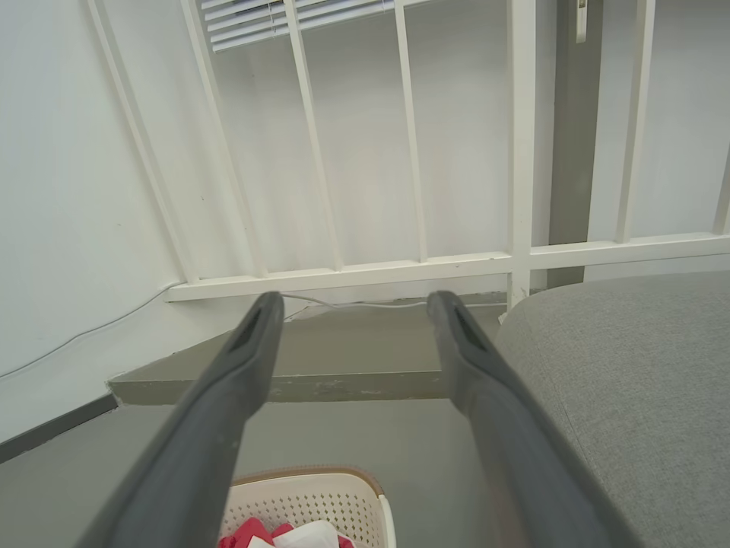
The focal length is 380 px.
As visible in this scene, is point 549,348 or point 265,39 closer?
point 549,348

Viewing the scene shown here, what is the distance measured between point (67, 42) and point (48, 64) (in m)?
0.059

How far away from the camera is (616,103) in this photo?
828 millimetres

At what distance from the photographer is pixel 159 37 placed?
2.590 feet

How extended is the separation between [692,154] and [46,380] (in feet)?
4.962

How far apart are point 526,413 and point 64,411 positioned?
1.142 metres

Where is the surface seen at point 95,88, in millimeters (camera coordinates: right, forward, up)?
(-574, 744, 396)

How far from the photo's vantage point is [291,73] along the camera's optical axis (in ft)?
3.014

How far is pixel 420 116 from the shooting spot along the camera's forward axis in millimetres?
942

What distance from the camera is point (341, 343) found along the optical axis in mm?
921

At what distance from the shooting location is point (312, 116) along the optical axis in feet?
2.392

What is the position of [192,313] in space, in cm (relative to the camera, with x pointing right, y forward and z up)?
(-47.0, 99.1, -10.8)

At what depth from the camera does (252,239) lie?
0.876 meters

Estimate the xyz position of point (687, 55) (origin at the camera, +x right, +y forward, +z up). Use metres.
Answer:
(0.620, 0.715, 0.419)

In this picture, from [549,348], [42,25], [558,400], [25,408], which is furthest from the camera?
[25,408]

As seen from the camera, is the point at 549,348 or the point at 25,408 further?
the point at 25,408

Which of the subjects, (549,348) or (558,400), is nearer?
(558,400)

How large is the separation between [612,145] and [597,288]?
0.574 metres

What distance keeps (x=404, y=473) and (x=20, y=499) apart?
77.9 cm

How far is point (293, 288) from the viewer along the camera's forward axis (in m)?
0.885

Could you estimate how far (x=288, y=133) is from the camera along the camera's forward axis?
980 millimetres

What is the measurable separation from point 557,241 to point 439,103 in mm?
477

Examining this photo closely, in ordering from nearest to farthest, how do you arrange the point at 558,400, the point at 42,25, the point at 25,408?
the point at 558,400
the point at 42,25
the point at 25,408
